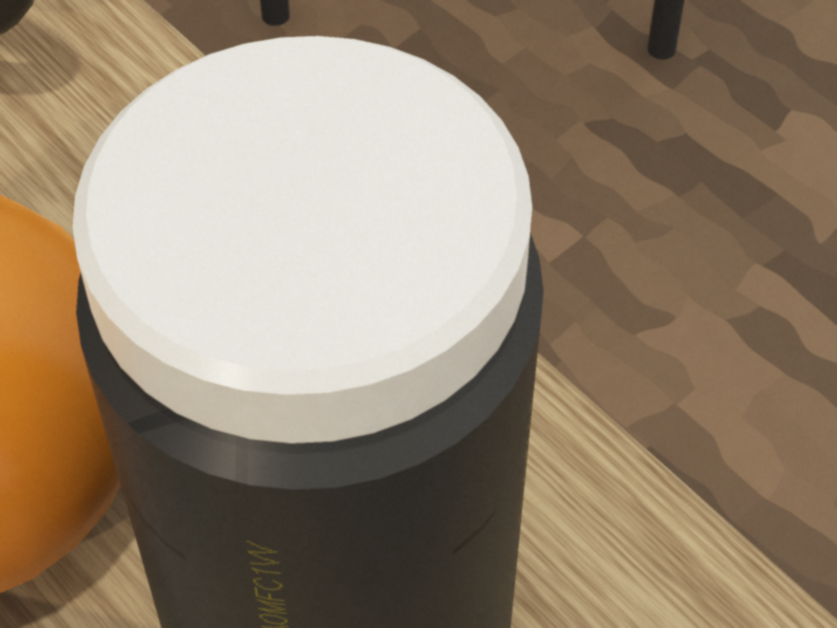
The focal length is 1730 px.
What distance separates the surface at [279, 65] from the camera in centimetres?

23.0 centimeters

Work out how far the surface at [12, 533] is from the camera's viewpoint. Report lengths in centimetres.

28.7 centimeters

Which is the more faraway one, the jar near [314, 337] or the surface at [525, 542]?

The surface at [525, 542]

